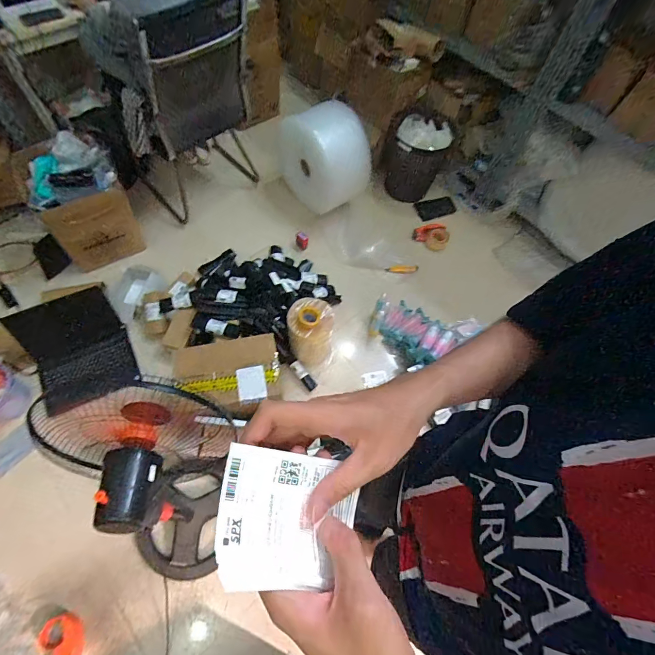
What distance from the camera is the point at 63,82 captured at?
5.241 ft

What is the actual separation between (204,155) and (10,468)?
1886mm

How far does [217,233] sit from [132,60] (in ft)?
2.96

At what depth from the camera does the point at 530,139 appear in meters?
1.91

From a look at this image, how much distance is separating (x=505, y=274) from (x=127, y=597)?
7.046ft

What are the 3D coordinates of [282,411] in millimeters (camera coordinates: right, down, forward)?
(-36, 65, 283)

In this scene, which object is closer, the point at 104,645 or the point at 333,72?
the point at 104,645

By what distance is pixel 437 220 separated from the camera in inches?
86.36

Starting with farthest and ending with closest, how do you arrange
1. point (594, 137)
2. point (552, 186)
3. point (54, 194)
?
point (552, 186), point (594, 137), point (54, 194)

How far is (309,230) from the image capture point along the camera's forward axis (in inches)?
78.76

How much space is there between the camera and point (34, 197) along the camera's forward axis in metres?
1.65

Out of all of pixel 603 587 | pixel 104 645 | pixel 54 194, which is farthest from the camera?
pixel 54 194

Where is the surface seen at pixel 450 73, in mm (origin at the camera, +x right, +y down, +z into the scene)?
(630, -1310, 1947)

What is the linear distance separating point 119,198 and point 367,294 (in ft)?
4.16

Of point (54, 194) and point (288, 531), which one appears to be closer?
point (288, 531)

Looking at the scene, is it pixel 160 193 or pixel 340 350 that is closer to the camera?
pixel 340 350

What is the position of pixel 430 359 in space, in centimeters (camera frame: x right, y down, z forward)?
(43.7, 13.9, 159.8)

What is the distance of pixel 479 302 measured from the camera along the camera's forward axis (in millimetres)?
1943

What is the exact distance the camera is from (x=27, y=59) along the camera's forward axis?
149.3 centimetres

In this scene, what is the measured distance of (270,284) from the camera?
5.608 ft

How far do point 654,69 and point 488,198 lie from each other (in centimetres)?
86.8

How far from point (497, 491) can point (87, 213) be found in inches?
73.76

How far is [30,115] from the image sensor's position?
1650mm
